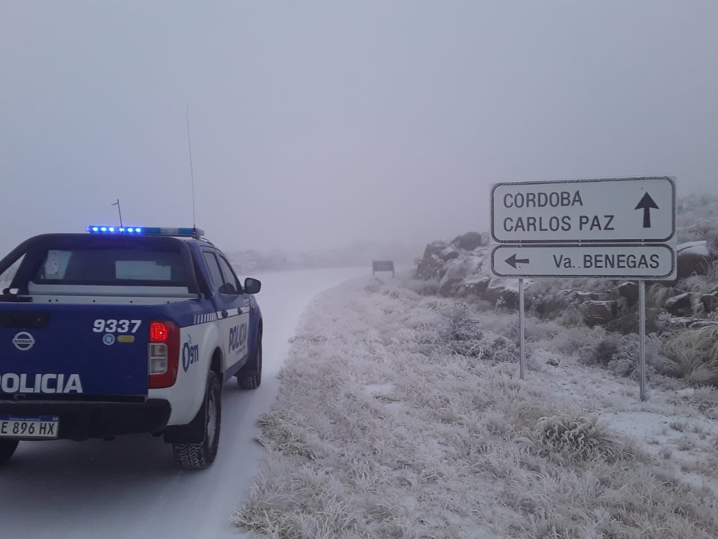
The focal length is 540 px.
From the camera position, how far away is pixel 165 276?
18.1 ft

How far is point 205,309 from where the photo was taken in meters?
4.82

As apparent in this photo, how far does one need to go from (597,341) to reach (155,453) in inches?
302

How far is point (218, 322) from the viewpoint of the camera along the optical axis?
5242 mm

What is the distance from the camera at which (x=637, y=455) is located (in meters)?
5.06

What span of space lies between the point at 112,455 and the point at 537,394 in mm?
5015

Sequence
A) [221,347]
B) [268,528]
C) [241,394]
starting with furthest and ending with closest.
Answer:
1. [241,394]
2. [221,347]
3. [268,528]

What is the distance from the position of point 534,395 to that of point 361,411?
7.70 feet

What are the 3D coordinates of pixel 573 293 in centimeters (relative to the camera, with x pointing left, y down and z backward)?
(-493, 55, -1245)

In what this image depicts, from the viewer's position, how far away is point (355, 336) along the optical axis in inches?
448

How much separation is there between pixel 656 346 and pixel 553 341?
187 cm

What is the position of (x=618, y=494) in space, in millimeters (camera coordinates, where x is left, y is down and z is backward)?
(-1979, 1714, -4129)

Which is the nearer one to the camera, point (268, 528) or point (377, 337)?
point (268, 528)

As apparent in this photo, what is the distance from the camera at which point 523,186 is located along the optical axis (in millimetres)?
8133

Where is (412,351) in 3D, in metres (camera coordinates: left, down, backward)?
(-0.97, 1.50, -9.89)

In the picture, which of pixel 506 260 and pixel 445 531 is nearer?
pixel 445 531

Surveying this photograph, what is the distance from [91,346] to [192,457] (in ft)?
4.70

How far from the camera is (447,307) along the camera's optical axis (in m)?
13.3

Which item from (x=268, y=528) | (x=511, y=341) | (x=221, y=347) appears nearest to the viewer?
(x=268, y=528)

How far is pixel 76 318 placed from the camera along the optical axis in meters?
3.79

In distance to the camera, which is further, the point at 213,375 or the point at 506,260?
the point at 506,260

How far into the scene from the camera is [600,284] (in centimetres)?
1259

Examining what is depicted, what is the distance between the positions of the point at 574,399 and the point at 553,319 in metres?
5.77
